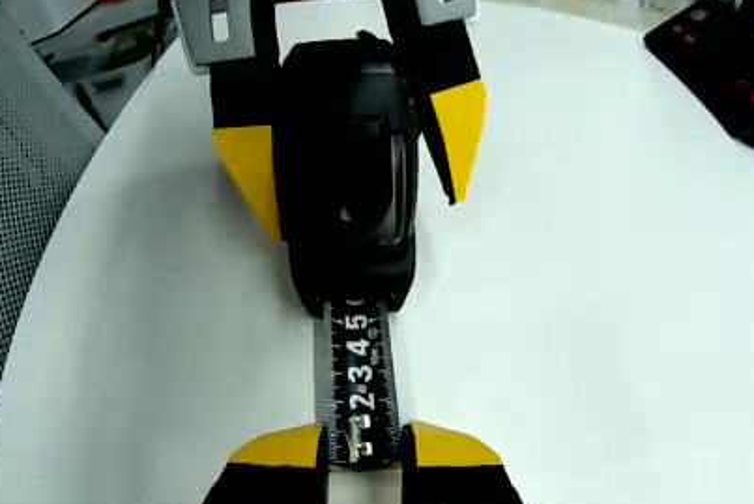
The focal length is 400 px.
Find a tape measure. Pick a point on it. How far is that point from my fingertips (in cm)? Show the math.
Where the fingertips would meet: at (378, 409), depth ≈ 12.5 cm
Tape measure: at (358, 403), depth ≈ 12.0 cm
Forward = object depth − fingertip depth = 12.0 − 12.5 = -0.5 cm
Right of the fingertips ≈ -0.7 cm
Down from the fingertips ≈ -0.5 cm
Total distance = √(forward² + right² + down²) = √((-0.5)² + (-0.7)² + (-0.5)²) = 1.0 cm
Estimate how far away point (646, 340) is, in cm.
14.1
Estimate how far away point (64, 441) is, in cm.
11.2
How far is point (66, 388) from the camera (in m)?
0.128
